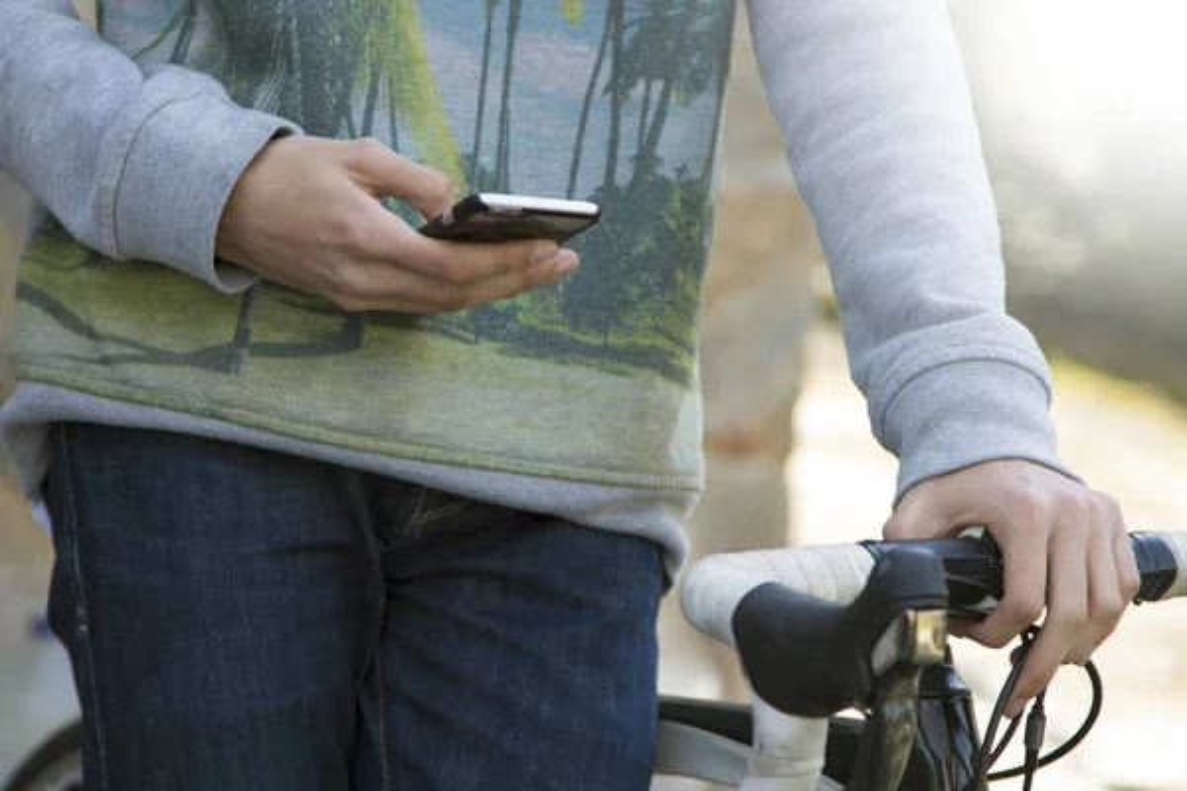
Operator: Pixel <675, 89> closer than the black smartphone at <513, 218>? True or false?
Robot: false
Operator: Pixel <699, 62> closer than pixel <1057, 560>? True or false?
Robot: false
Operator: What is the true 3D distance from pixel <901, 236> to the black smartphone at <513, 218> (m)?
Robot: 0.24 m
